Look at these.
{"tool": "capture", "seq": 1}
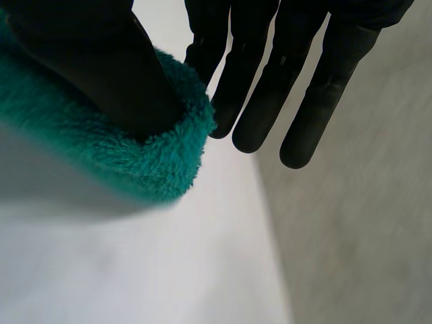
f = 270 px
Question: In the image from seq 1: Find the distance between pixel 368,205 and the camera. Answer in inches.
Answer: That's 22.4 inches.

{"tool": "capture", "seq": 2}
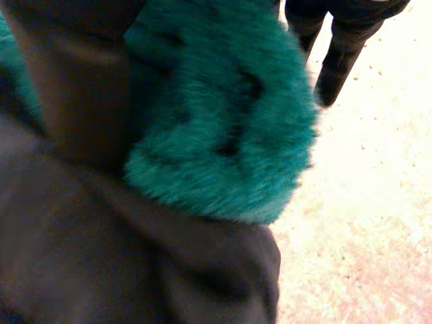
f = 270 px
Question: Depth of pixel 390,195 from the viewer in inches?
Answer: It's about 21.2 inches away.

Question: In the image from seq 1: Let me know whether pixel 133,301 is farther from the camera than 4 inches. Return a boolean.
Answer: True

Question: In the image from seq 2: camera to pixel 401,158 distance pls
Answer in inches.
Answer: 21.3 inches.

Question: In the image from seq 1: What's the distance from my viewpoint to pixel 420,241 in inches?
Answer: Roughly 20.8 inches.

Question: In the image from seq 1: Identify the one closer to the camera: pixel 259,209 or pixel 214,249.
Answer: It's pixel 214,249.

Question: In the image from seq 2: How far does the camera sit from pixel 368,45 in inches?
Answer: 21.6 inches, roughly.

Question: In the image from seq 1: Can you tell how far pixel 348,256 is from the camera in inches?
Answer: Maybe 22.8 inches.

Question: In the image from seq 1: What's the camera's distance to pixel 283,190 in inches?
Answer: Looks like 25.4 inches.

